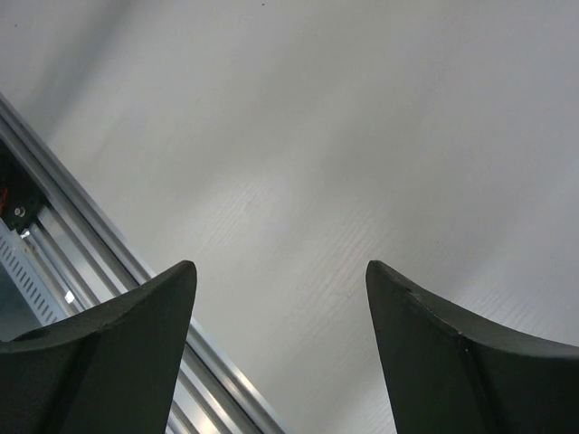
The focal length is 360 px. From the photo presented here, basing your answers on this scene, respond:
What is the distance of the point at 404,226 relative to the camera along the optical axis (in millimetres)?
309

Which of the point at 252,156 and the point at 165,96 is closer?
the point at 252,156

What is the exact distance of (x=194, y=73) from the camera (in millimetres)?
412

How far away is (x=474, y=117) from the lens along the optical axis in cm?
29.9

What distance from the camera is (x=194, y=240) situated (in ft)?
1.266

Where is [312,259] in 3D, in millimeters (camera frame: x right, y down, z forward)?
(22, 37, 336)

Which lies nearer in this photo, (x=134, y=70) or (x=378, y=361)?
(x=378, y=361)

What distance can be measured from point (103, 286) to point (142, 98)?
23.6 centimetres

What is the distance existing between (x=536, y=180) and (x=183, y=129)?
0.351m

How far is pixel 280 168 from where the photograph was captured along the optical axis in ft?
1.175

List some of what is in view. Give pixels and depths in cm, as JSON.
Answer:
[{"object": "table", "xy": [298, 108], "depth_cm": 35.8}]

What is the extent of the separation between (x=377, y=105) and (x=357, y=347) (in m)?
0.222

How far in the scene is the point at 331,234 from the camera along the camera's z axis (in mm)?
332

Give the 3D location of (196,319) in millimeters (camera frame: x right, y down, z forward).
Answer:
(-96, 104, 368)

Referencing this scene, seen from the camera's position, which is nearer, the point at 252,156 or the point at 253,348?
the point at 253,348

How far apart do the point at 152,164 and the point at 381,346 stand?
36.8cm

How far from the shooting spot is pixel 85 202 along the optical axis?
45.2cm

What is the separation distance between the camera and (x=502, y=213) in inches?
11.14
